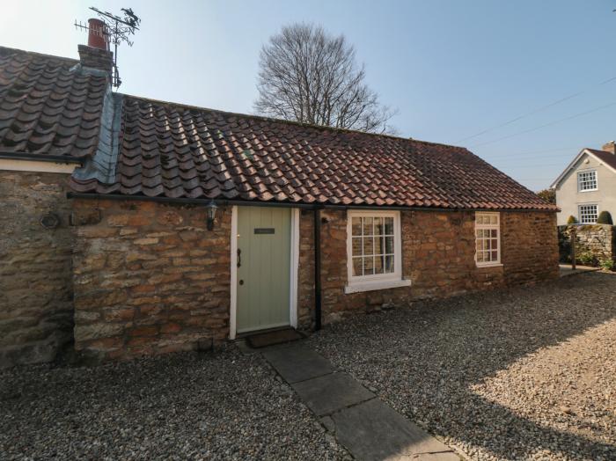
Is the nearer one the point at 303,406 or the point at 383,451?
the point at 383,451

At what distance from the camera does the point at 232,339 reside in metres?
5.23

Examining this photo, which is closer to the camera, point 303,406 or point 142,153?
point 303,406

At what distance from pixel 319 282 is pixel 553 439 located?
3.80 metres

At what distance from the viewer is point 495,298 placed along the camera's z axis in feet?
26.3

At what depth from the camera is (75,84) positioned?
6.43 m

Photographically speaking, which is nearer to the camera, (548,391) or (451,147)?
(548,391)

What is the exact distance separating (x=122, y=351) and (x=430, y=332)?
204 inches

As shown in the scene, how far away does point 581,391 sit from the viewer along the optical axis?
374 cm

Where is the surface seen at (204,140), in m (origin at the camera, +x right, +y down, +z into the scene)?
(-2.27, -1.98, 6.64)

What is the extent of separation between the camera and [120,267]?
4480 mm

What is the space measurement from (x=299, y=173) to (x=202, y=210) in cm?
240

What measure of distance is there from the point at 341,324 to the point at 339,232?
1856mm

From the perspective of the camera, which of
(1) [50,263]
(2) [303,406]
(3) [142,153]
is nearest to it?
(2) [303,406]

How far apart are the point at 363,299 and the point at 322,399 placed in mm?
3140

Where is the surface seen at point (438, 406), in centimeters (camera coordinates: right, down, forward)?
(148, 199, 343)

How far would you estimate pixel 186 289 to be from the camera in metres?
4.85

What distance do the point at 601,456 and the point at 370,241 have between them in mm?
4631

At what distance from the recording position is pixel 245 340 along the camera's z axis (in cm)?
530

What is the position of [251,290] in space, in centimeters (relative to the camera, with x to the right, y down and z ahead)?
(-104, 110, 553)

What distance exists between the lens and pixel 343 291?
20.6 ft

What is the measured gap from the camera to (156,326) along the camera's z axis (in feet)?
15.3

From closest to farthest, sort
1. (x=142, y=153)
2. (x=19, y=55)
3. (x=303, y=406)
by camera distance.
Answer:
(x=303, y=406)
(x=142, y=153)
(x=19, y=55)
